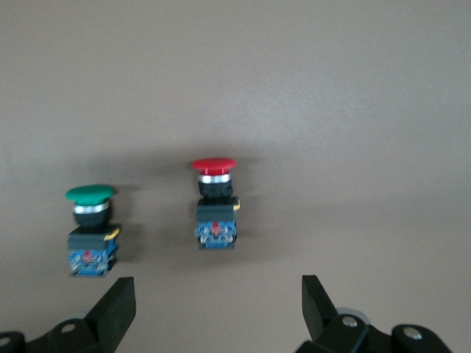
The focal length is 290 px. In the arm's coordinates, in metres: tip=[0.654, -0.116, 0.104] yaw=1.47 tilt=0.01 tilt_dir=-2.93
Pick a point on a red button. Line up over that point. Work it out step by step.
Red button: pixel (215, 209)
Going straight down, the gripper lands at: (224, 232)
Error right in the picture ≈ -0.007 m
Error up in the picture ≈ 0.021 m
Picture right, in the arm's axes = (cos(yaw), sin(yaw)) = (cos(1.47), sin(1.47)) = (0.101, 0.995)
Picture up, in the arm's axes = (-sin(yaw), cos(yaw)) = (-0.995, 0.101)
Move = error right * picture right + error up * picture up = -0.007 * (0.101, 0.995) + 0.021 * (-0.995, 0.101) = (-0.022, -0.005) m
Goal = tip + move = (0.654, -0.116) + (-0.022, -0.005) = (0.632, -0.121) m
Length of the move = sqrt((-0.022)^2 + (-0.005)^2) = 0.023 m
Lined up already (within 0.02 m)? 0.023 >= 0.02, so no
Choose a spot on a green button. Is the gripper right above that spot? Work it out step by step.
Green button: pixel (92, 229)
Going straight down, the gripper lands at: (224, 232)
Error right in the picture ≈ -0.122 m
Error up in the picture ≈ 0.004 m
Picture right, in the arm's axes = (cos(yaw), sin(yaw)) = (cos(1.47), sin(1.47)) = (0.101, 0.995)
Picture up, in the arm's axes = (-sin(yaw), cos(yaw)) = (-0.995, 0.101)
Move = error right * picture right + error up * picture up = -0.122 * (0.101, 0.995) + 0.004 * (-0.995, 0.101) = (-0.016, -0.121) m
Goal = tip + move = (0.654, -0.116) + (-0.016, -0.121) = (0.638, -0.237) m
Length of the move = sqrt((-0.016)^2 + (-0.121)^2) = 0.122 m
Lined up (within 0.02 m)? 0.122 >= 0.02, so no
